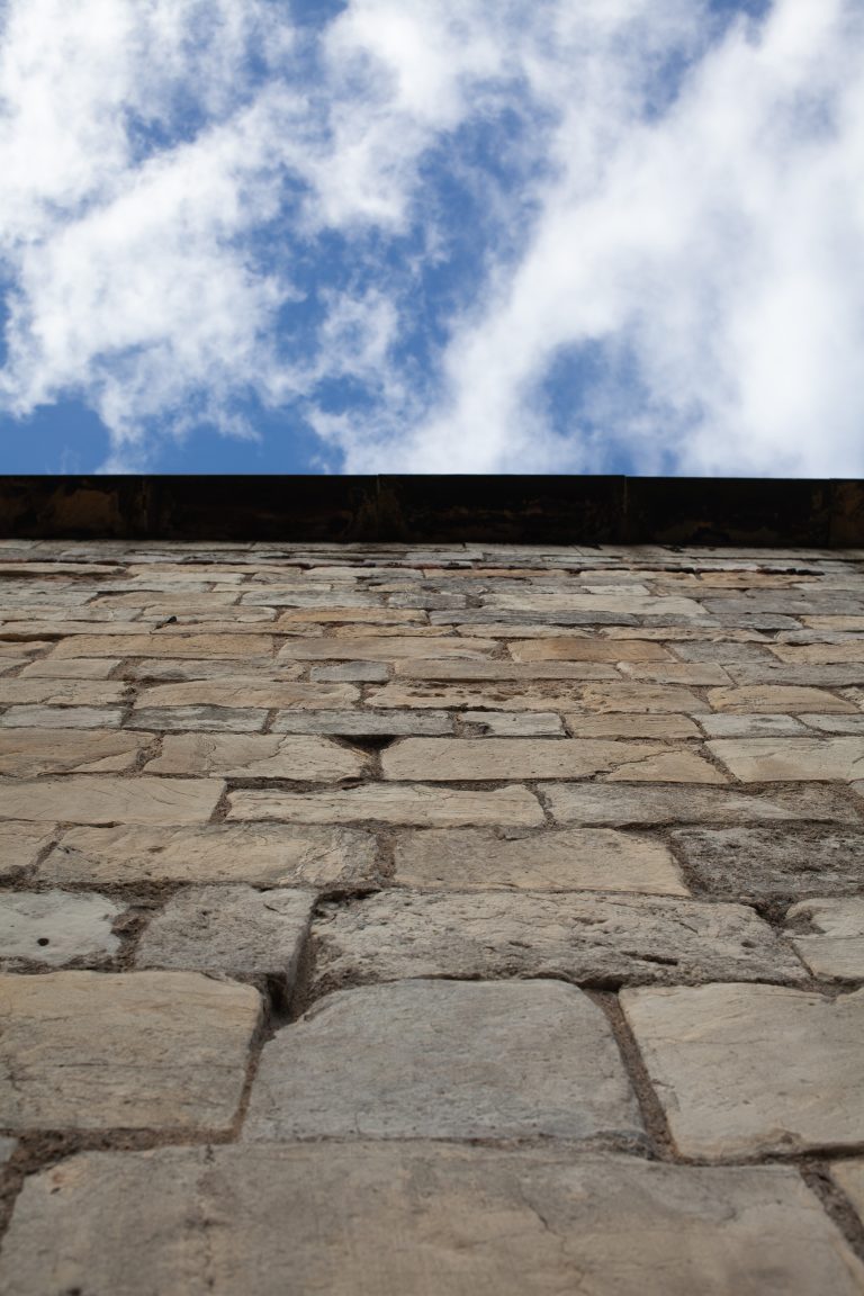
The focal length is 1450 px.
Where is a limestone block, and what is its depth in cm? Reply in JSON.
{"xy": [547, 941], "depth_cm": 142.1}
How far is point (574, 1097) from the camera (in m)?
1.205
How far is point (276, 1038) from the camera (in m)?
1.276
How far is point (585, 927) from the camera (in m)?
1.449
